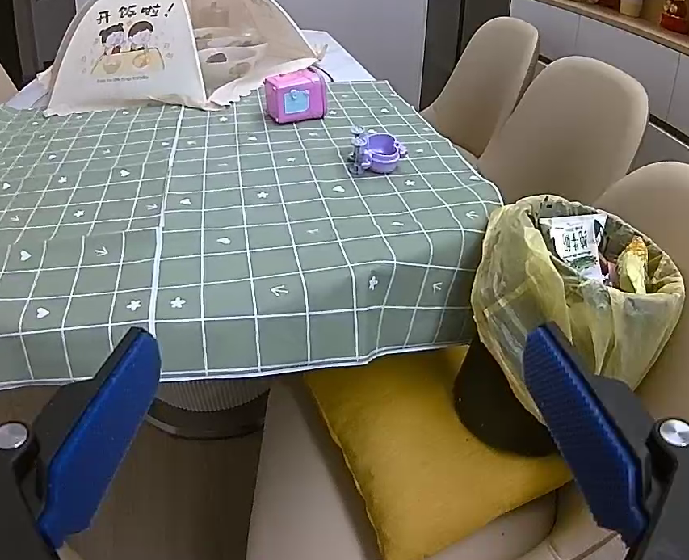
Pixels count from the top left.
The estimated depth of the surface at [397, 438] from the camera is 60 cm.
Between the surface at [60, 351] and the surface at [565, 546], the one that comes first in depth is the surface at [60, 351].
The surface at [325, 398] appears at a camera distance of 69 cm.
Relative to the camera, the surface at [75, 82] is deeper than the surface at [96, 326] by 43 cm.
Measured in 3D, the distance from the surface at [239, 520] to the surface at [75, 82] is 102 cm.
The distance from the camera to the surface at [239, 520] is 103 cm.
